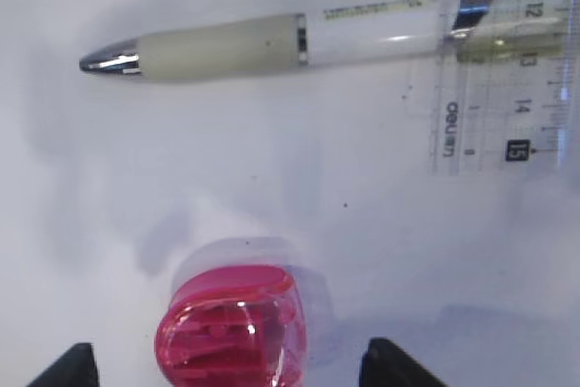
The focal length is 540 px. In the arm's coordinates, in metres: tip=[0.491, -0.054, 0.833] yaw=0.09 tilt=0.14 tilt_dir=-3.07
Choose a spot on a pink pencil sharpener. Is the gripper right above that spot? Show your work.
Pink pencil sharpener: pixel (235, 334)
Going straight down, the gripper lands at: (235, 308)
Offset right in the image ≈ 0.000 m
Offset up in the image ≈ -0.007 m
Image right, in the arm's axes = (cos(yaw), sin(yaw)) = (cos(0.09), sin(0.09)) = (0.996, 0.090)
Image up, in the arm's axes = (-sin(yaw), cos(yaw)) = (-0.090, 0.996)
Move = offset right × image right + offset up × image up = 0.000 × (0.996, 0.090) + (-0.007) × (-0.090, 0.996) = (0.001, -0.007) m
Goal = tip + move = (0.491, -0.054) + (0.001, -0.007) = (0.492, -0.061) m
Distance to move = √(0.001² + (-0.007)²) = 0.007 m
Lined up (within 0.02 m)? 0.007 < 0.02, so yes
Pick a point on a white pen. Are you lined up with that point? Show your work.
White pen: pixel (263, 44)
Going straight down, the gripper lands at: (235, 308)
Offset right in the image ≈ 0.005 m
Offset up in the image ≈ 0.064 m
Image right, in the arm's axes = (cos(yaw), sin(yaw)) = (cos(0.09), sin(0.09)) = (0.996, 0.090)
Image up, in the arm's axes = (-sin(yaw), cos(yaw)) = (-0.090, 0.996)
Move = offset right × image right + offset up × image up = 0.005 × (0.996, 0.090) + 0.064 × (-0.090, 0.996) = (-0.001, 0.064) m
Goal = tip + move = (0.491, -0.054) + (-0.001, 0.064) = (0.490, 0.010) m
Distance to move = √((-0.001)² + 0.064²) = 0.064 m
Lined up (within 0.02 m)? 0.064 ≥ 0.02, so no
